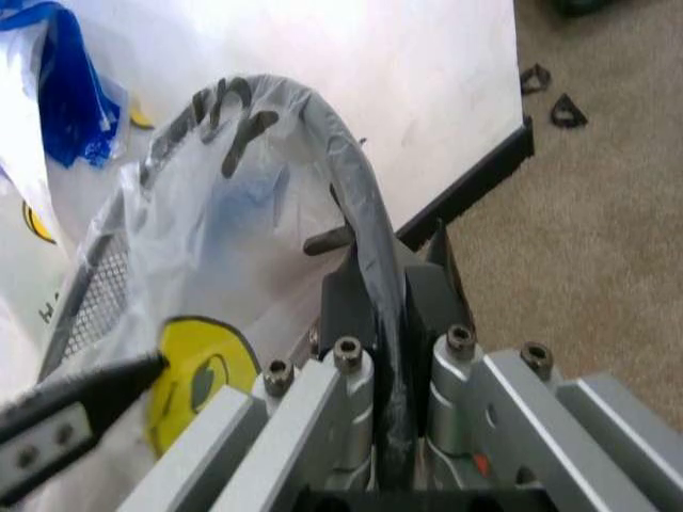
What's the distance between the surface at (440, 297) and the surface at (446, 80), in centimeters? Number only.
42.4

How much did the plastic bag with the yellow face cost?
The photo can't tell.

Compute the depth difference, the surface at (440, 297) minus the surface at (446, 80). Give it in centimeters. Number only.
-36.2

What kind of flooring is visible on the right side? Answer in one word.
Carpet

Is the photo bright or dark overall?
It is bright, with some white areas looking washed out.

